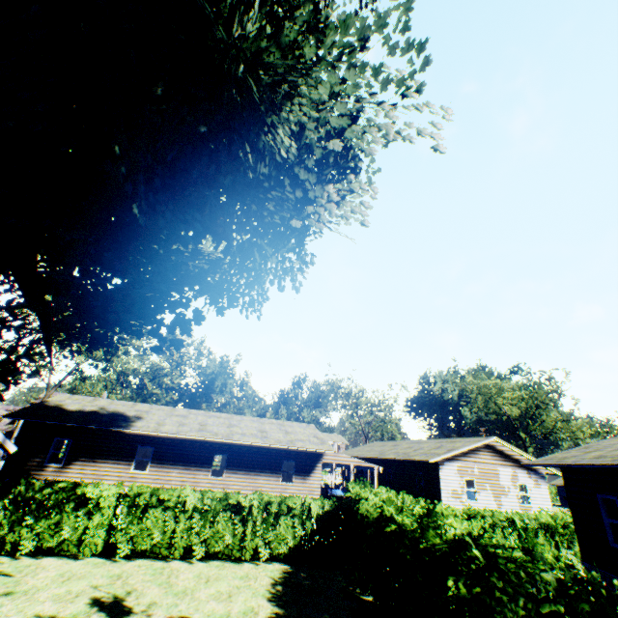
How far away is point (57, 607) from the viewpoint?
24.7ft

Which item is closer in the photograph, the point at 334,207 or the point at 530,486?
the point at 334,207

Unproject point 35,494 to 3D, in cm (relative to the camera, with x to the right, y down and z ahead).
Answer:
(-963, 654, 1087)

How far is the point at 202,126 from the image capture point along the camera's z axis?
4.40 metres

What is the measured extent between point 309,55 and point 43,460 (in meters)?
25.6

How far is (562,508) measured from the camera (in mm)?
51812

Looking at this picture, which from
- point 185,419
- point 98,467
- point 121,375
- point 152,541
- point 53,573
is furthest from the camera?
point 121,375

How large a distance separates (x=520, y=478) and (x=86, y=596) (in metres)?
29.2

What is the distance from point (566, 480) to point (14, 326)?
20.9m

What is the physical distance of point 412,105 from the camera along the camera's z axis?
10.3 meters

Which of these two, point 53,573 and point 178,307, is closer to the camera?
point 53,573

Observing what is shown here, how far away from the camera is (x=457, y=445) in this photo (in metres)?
25.4

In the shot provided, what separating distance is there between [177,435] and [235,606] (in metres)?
14.1

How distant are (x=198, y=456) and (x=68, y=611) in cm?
1473

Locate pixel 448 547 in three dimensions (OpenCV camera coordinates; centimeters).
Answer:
(200, 342, 443)

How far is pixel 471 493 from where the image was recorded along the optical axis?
3219cm

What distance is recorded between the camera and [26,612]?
284 inches

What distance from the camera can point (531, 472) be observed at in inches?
1006

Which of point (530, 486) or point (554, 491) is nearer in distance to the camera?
point (530, 486)

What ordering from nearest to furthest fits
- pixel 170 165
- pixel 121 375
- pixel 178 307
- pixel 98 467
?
pixel 170 165 → pixel 178 307 → pixel 98 467 → pixel 121 375

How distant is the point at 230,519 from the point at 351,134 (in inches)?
558

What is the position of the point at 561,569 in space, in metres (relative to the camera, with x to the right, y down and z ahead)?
(2.45, 2.52, 2.99)

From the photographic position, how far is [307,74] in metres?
5.45
